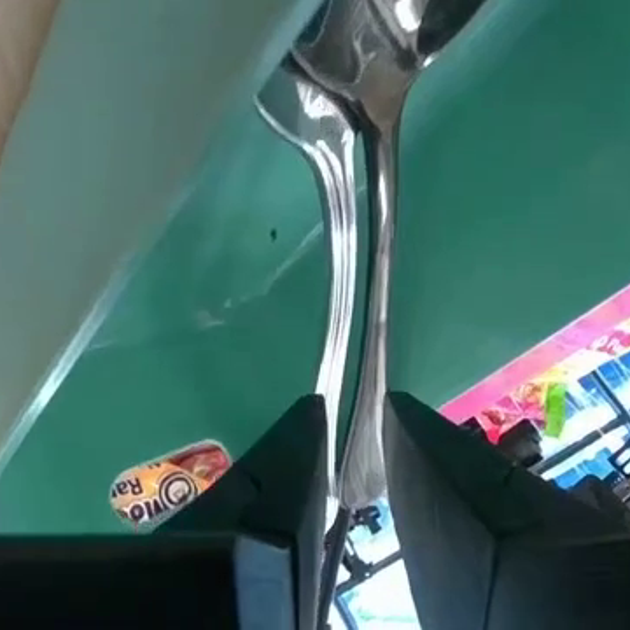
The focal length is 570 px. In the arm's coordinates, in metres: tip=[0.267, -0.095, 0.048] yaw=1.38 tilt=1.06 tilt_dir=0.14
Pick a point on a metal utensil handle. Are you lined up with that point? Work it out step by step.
Metal utensil handle: pixel (349, 263)
Where the gripper would land if lowered straight down: (324, 357)
Gap right in the picture ≈ 0.011 m
Gap up in the picture ≈ 0.016 m
Picture right, in the arm's axes = (cos(yaw), sin(yaw)) = (cos(1.38), sin(1.38)) = (0.190, 0.982)
Picture up, in the arm's axes = (-sin(yaw), cos(yaw)) = (-0.982, 0.190)
Move = gap right · picture right + gap up · picture up = 0.011 · (0.190, 0.982) + 0.016 · (-0.982, 0.190) = (-0.014, 0.014) m
Goal = tip + move = (0.267, -0.095) + (-0.014, 0.014) = (0.253, -0.081) m
Length of the move = √((-0.014)² + 0.014²) = 0.01980 m
Lined up (within 0.02 m)? 0.01980 < 0.02, so yes
